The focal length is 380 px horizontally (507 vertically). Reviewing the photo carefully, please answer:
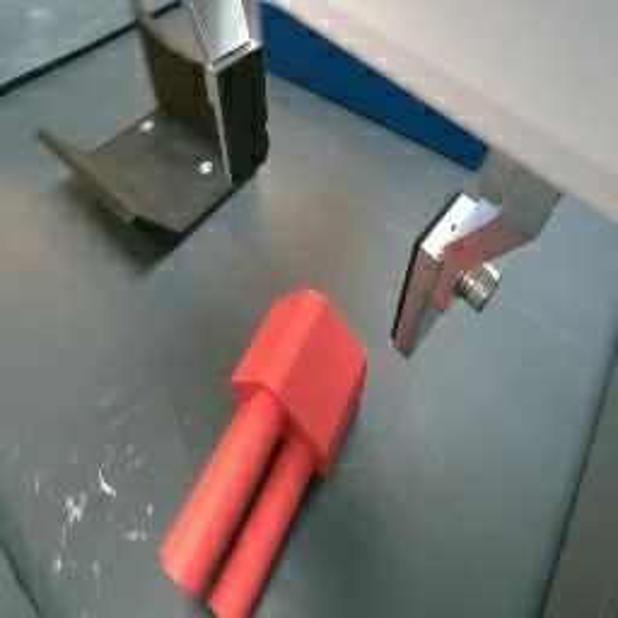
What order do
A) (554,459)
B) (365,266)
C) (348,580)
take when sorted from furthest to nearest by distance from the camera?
(365,266) → (554,459) → (348,580)

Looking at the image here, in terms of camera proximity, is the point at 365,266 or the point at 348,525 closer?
the point at 348,525

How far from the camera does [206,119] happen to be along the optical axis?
0.301 metres

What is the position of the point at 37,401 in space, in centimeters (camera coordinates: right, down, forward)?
(-14.6, 3.8, 20.6)

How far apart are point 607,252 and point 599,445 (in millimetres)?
125

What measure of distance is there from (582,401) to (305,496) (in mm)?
151

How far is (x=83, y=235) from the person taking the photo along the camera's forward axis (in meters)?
0.272

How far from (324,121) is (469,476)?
0.822 feet

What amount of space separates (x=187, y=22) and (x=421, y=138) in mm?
317

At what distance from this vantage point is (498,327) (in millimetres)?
223

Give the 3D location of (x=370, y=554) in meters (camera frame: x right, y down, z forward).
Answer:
(0.030, 0.081, 0.165)

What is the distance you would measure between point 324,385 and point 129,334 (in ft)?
0.432

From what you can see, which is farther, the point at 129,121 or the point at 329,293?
the point at 129,121

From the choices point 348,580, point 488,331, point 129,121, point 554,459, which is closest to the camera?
point 348,580

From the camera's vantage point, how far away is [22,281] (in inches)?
9.87

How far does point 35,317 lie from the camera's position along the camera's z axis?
0.772 ft

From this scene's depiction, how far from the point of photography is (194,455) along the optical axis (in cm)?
19.0

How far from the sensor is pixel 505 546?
165mm

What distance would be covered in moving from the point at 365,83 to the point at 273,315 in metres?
0.211

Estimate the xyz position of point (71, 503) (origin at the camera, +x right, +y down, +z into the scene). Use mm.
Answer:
(-111, 70, 179)

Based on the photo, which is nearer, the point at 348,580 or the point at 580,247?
the point at 348,580

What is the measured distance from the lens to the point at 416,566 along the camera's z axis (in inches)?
6.39

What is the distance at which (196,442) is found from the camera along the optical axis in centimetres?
19.3
